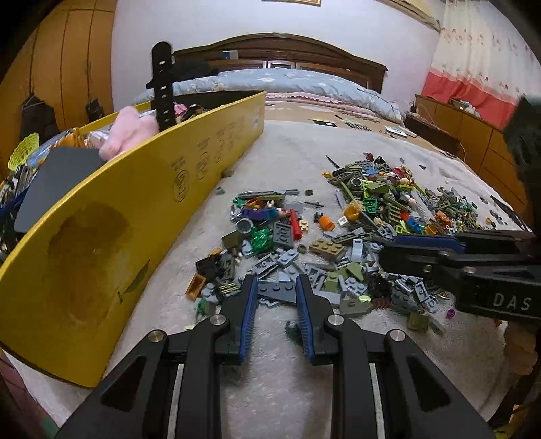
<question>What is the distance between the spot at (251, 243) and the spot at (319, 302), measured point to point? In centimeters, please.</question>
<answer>7.7 cm.</answer>
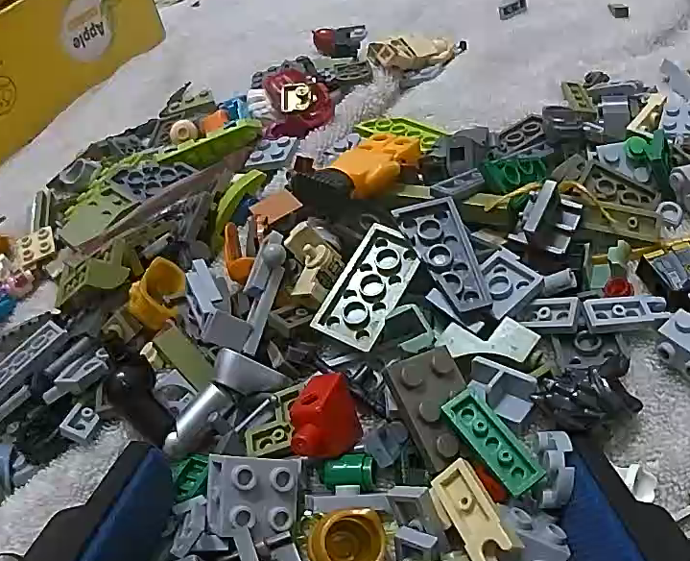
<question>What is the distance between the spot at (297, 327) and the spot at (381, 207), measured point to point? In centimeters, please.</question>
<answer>4.1 cm.</answer>
